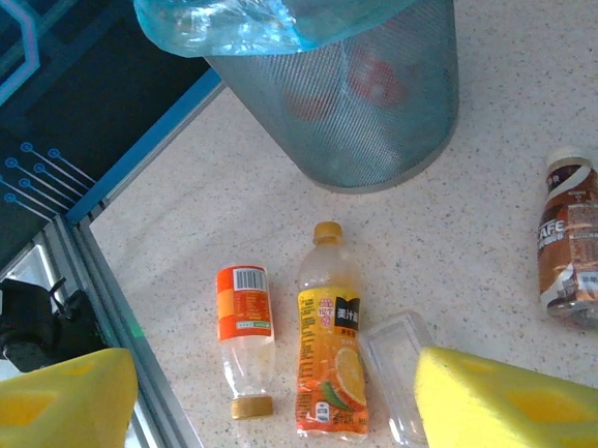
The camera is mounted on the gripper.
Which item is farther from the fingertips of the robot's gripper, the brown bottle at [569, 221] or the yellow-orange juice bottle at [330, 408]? The brown bottle.
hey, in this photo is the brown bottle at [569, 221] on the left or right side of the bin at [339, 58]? Right.
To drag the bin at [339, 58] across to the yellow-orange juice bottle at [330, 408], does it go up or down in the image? Down.
